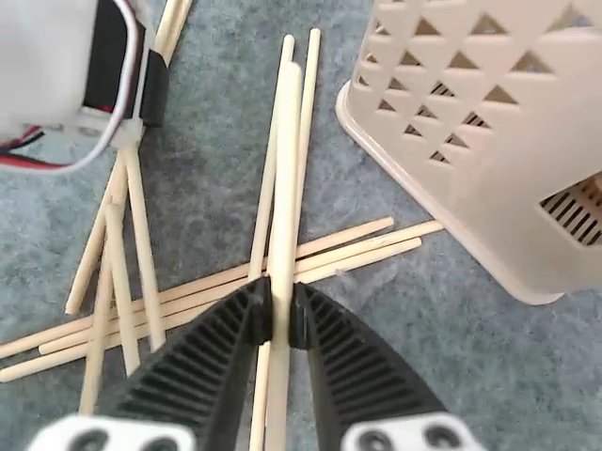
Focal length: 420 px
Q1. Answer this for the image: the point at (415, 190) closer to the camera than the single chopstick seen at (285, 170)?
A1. No

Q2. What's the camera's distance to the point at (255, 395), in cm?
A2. 18.4

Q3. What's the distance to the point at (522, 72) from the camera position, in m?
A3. 0.123

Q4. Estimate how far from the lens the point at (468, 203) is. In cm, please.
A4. 18.9

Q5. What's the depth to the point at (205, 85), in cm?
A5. 22.4

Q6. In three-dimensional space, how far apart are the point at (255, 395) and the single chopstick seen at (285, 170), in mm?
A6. 104

